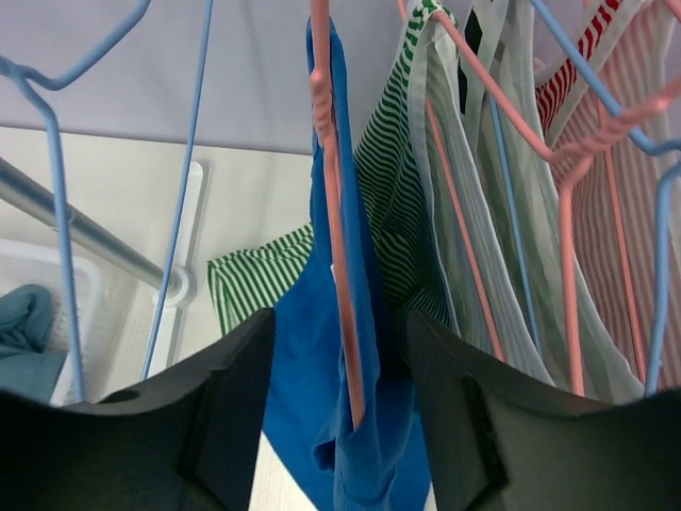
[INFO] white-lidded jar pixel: No white-lidded jar in this image
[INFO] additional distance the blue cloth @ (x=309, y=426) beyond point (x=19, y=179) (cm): 23
